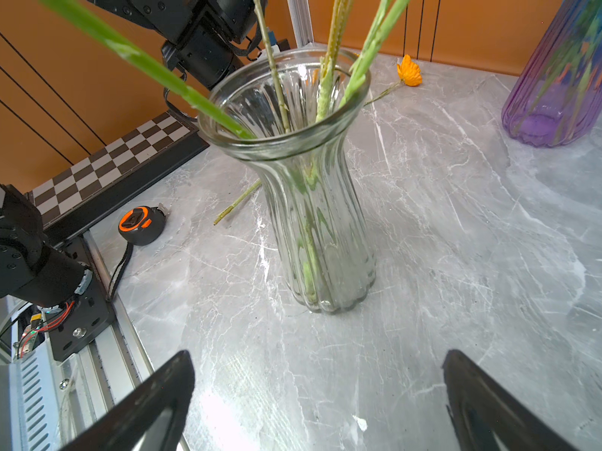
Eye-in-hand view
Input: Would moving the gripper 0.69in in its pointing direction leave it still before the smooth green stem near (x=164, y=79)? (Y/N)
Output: Y
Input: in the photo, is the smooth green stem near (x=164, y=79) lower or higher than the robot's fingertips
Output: The smooth green stem near (x=164, y=79) is higher in the photo.
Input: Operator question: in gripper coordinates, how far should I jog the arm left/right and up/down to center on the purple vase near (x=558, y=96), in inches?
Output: Shift 12.3in right and 2.8in up.
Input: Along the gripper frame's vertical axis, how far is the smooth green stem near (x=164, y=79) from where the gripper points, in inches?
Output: Move the gripper 3.5in up.
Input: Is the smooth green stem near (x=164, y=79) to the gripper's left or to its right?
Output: For the smooth green stem near (x=164, y=79), it's left.
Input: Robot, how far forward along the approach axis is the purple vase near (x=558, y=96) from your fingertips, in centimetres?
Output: Around 28.9cm to go.
